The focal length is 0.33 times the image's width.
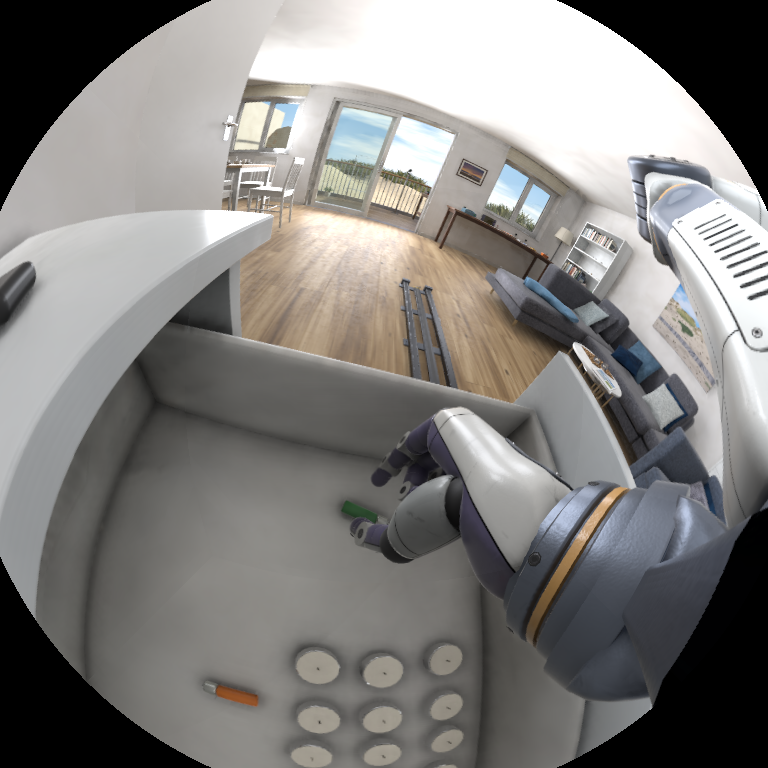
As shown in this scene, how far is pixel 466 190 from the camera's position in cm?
342.7

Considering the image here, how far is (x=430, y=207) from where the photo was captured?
373.1 centimetres

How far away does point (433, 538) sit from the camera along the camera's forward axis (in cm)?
8.7

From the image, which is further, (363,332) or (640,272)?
(640,272)

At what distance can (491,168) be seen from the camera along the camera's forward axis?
304.4 cm

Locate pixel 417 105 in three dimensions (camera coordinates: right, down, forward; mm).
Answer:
(548, -4557, 2306)

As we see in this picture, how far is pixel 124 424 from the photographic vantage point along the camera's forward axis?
0.169m

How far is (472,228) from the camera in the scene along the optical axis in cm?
395.2

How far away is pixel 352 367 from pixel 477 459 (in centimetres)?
12.5

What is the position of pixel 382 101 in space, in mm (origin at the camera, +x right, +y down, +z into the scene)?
(-24, -4608, 2269)

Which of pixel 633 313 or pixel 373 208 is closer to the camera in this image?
pixel 633 313

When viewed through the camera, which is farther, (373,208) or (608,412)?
(373,208)

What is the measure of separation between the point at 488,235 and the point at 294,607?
534.5 cm

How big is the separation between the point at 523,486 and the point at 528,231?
226.88 inches

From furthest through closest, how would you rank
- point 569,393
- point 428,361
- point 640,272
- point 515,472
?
point 640,272 → point 428,361 → point 569,393 → point 515,472

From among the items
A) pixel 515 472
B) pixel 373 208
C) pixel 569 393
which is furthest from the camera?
pixel 373 208

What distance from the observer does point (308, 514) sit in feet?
0.726

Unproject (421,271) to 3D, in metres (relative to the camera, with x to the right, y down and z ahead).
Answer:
(0.402, -1.206, 2.519)

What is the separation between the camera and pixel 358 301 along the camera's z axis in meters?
1.642

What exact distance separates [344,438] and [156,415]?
24.0 cm

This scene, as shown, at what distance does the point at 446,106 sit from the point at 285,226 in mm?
3152

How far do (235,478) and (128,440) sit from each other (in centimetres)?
14.5

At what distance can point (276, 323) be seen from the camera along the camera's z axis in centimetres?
124.2
